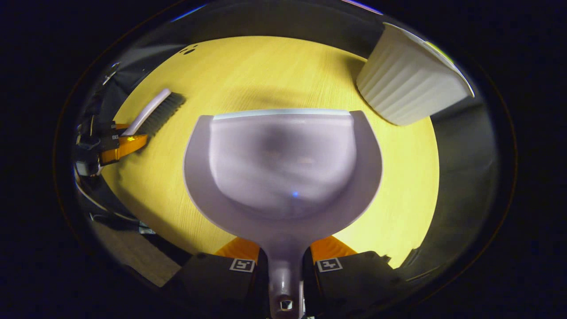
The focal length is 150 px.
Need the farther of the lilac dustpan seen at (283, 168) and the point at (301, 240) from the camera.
The lilac dustpan seen at (283, 168).
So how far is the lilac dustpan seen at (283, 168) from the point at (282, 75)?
24.7 cm.
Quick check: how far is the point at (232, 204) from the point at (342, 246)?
12.0 cm.
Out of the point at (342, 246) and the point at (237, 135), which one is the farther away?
The point at (237, 135).
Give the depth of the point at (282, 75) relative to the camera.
26.0 cm.
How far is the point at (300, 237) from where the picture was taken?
10.4 cm.
